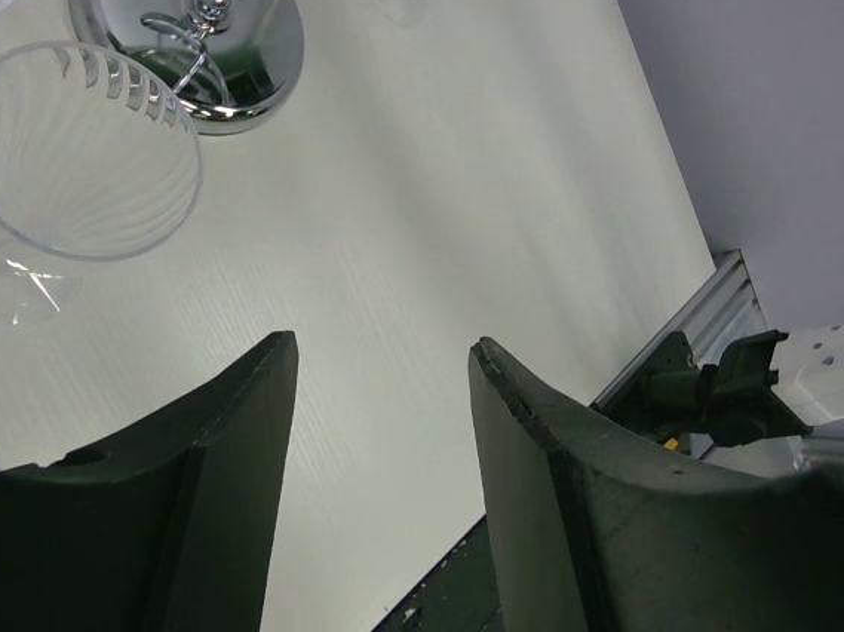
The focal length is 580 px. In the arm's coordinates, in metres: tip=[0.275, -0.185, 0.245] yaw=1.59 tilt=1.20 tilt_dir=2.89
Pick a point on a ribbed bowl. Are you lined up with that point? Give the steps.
Ribbed bowl: at (77, 150)
Spot straight below the gripper: (161, 388)
Gap right in the picture ≈ -0.060 m
Gap up in the picture ≈ 0.129 m
Picture right, in the arm's axes = (cos(yaw), sin(yaw)) = (cos(1.59), sin(1.59)) = (-0.019, 1.000)
Picture up, in the arm's axes = (-sin(yaw), cos(yaw)) = (-1.000, -0.019)
Move = gap right * picture right + gap up * picture up = -0.060 * (-0.019, 1.000) + 0.129 * (-1.000, -0.019) = (-0.128, -0.062) m
Goal = tip + move = (0.275, -0.185) + (-0.128, -0.062) = (0.147, -0.247) m
Length of the move = sqrt((-0.128)^2 + (-0.062)^2) = 0.142 m
Lined up (within 0.02 m)? 0.142 >= 0.02, so no
